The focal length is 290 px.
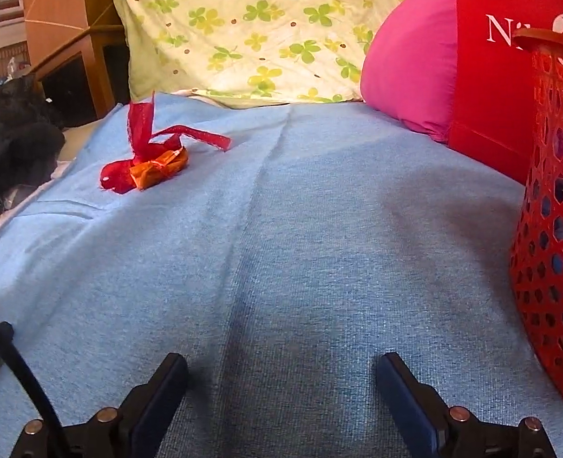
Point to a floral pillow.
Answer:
(255, 23)

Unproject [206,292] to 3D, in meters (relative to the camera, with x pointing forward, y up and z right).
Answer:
(0.144, -0.032, -0.039)

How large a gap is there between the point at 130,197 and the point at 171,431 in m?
0.26

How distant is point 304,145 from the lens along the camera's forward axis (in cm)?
32.0

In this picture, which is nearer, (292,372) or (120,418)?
(120,418)

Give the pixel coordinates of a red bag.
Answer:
[502, 65]

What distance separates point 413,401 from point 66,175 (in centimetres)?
69.3

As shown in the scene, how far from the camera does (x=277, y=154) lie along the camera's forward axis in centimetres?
30.6

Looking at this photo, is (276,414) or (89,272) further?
(89,272)

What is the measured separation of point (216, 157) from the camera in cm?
33.1

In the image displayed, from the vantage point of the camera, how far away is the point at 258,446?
79 mm

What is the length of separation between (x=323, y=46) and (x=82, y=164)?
74.5cm

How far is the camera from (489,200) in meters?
0.20

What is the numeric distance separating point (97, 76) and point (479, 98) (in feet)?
3.58

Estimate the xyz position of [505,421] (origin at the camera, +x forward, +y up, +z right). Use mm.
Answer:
(69, -73, 94)

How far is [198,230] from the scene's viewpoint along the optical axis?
19.5 centimetres

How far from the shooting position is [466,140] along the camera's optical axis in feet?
0.94

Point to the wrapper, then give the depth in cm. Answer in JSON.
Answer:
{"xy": [160, 168], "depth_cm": 29.0}

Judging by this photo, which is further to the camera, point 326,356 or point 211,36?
point 211,36

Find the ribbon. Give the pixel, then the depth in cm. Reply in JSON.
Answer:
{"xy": [145, 143], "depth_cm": 29.3}

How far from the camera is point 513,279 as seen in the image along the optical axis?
0.391ft

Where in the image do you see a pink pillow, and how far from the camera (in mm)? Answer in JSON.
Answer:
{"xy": [409, 60], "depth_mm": 346}
